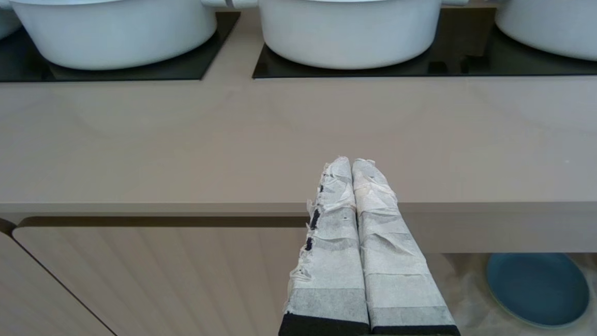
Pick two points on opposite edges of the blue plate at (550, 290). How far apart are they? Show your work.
True size ≈ 18.7 cm
Edges: (491, 291), (589, 290)
Size in pixels = √((589 - 491)² + (291 - 290)²) = 98 px
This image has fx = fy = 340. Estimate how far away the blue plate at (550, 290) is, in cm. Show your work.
Distance from the camera = focal length · true size / size in pixels = 340 · 18.7 / 98 = 64.9 cm
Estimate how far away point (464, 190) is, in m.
0.316
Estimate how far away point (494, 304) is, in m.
0.645
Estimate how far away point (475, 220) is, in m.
0.319
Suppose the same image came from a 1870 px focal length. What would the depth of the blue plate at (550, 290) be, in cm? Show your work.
Distance from the camera = focal length · true size / size in pixels = 1870 · 18.7 / 98 = 356.8 cm
